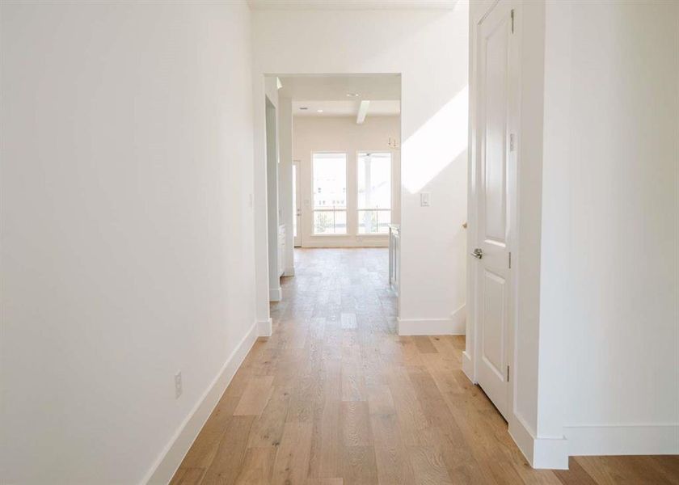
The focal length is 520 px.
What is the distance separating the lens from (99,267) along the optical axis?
1529 millimetres

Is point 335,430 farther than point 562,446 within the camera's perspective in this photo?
Yes

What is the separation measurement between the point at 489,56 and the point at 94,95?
7.21 feet

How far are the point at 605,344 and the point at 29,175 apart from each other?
7.44 feet

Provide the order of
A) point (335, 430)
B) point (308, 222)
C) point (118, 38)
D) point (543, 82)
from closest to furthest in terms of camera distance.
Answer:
point (118, 38) → point (543, 82) → point (335, 430) → point (308, 222)

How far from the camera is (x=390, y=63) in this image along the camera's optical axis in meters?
4.34

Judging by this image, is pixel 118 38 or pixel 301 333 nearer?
pixel 118 38

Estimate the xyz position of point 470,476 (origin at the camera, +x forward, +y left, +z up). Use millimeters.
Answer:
(2139, -542, -971)

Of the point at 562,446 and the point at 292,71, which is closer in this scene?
the point at 562,446

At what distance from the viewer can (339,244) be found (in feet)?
42.0

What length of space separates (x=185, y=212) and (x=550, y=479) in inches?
76.9

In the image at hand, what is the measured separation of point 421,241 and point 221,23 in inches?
92.0

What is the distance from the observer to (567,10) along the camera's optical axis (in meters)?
2.07

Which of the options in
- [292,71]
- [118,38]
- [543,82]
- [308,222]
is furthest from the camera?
[308,222]

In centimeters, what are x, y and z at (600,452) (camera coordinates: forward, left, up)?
(231, -117, -94)

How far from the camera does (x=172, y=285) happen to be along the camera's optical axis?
2.22m

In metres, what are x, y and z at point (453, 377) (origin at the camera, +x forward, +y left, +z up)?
(3.40, -0.76, -0.89)

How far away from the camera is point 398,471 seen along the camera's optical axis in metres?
2.19

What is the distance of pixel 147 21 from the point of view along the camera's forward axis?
6.35 ft

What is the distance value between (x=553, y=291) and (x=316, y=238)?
35.4ft

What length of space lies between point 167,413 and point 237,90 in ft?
7.79

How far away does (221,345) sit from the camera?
10.3ft

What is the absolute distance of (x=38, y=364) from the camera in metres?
1.21
